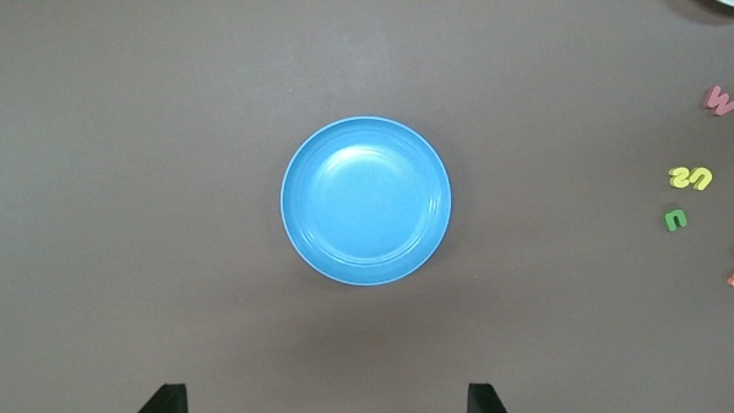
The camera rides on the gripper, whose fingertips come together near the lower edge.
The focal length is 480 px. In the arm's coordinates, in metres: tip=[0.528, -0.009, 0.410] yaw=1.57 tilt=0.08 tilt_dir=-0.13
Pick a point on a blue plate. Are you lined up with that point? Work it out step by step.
Blue plate: at (364, 202)
Going straight down, the gripper lands at: (354, 210)
Offset right in the picture ≈ 0.013 m
Offset up in the picture ≈ 0.009 m
Picture right, in the arm's axes = (cos(yaw), sin(yaw)) = (cos(1.57), sin(1.57)) = (0.001, 1.000)
Picture up, in the arm's axes = (-sin(yaw), cos(yaw)) = (-1.000, 0.001)
Move = offset right * picture right + offset up * picture up = 0.013 * (0.001, 1.000) + 0.009 * (-1.000, 0.001) = (-0.009, 0.013) m
New position = tip + move = (0.528, -0.009) + (-0.009, 0.013) = (0.519, 0.004) m
Distance to move = sqrt((-0.009)^2 + 0.013^2) = 0.016 m
Lined up (within 0.02 m)? 0.016 < 0.02, so yes
